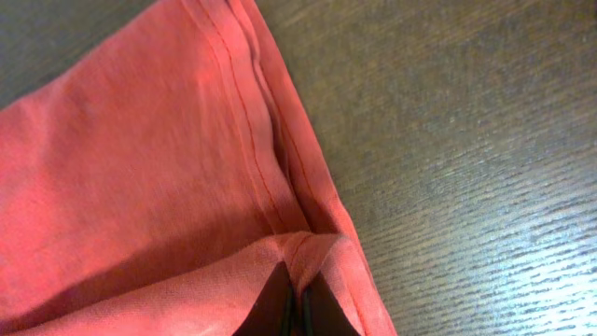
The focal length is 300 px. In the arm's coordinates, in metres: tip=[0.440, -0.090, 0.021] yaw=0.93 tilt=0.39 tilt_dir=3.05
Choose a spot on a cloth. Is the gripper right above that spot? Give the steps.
Cloth: pixel (169, 192)
Going straight down, the gripper lands at: (302, 261)
Error right in the image ≈ -0.061 m
Error up in the image ≈ 0.020 m
Image right, in the arm's axes = (cos(yaw), sin(yaw)) = (cos(0.93), sin(0.93)) = (0.598, 0.802)
Image up, in the arm's axes = (-sin(yaw), cos(yaw)) = (-0.802, 0.598)
Move = error right · image right + error up · image up = -0.061 · (0.598, 0.802) + 0.020 · (-0.802, 0.598) = (-0.053, -0.037) m
New position = tip + move = (0.440, -0.090) + (-0.053, -0.037) = (0.387, -0.127) m
Distance to move = √((-0.053)² + (-0.037)²) = 0.065 m
Lined up (within 0.02 m)? 0.065 ≥ 0.02, so no
